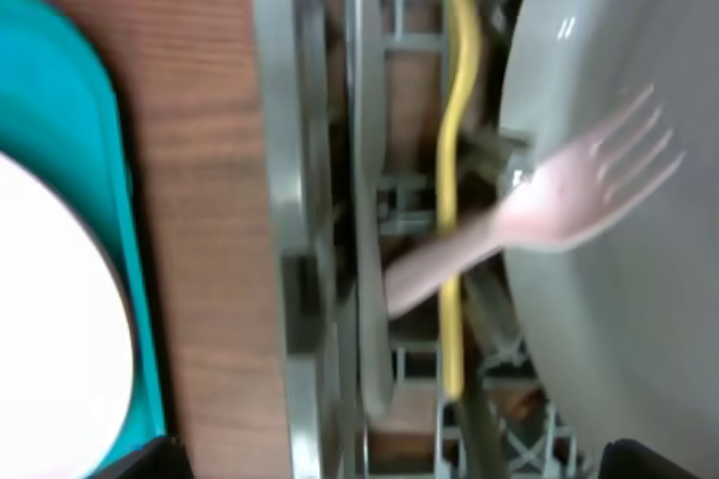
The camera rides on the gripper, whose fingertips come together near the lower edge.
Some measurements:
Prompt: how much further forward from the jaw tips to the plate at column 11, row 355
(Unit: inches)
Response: 5 inches forward.

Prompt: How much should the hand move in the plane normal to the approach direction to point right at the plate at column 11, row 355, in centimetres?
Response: The alignment correction needed for the plate at column 11, row 355 in the gripper's frame is 18 centimetres to the left and 6 centimetres down.

